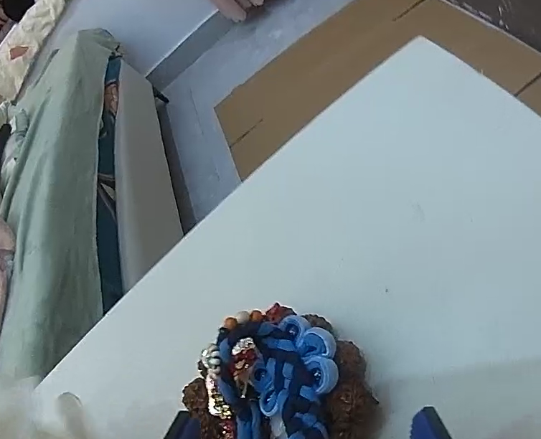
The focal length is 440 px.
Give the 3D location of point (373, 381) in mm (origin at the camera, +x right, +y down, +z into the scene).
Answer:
(41, 65, 166)

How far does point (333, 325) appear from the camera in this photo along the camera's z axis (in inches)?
7.54

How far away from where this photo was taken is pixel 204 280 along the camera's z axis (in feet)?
0.865

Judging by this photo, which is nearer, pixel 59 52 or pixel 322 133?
pixel 322 133

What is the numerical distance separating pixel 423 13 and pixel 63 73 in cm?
93.9

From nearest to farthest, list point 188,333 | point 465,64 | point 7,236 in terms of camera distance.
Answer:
point 465,64 → point 188,333 → point 7,236

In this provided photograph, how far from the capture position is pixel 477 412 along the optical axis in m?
0.133

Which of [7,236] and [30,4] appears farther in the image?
[30,4]

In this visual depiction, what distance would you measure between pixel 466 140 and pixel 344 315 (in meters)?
0.101

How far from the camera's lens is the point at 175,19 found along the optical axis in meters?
1.566

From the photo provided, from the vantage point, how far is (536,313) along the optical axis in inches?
5.38

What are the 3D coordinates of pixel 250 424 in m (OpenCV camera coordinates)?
(-0.008, 0.073, 0.146)

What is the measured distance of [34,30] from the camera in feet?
4.546

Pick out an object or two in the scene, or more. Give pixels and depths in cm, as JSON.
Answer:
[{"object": "white table", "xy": [484, 212], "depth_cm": 16.9}]

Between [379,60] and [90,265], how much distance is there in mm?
785

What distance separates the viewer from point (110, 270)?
2.147ft

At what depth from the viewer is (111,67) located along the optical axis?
1.318 metres

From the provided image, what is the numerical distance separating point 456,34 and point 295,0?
74.9 cm
